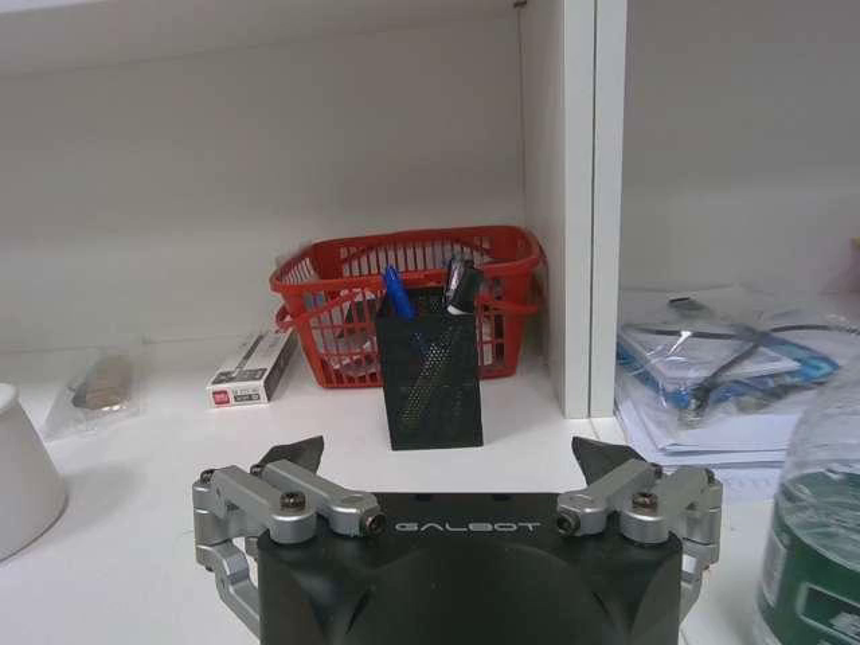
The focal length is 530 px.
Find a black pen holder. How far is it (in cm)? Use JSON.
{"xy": [427, 352], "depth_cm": 37.3}
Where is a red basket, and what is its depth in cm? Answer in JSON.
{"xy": [329, 285], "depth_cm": 44.8}
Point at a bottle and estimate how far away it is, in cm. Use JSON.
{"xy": [810, 574], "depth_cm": 19.0}
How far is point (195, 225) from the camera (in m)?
0.620
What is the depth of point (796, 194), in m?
0.574
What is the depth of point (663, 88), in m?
0.542
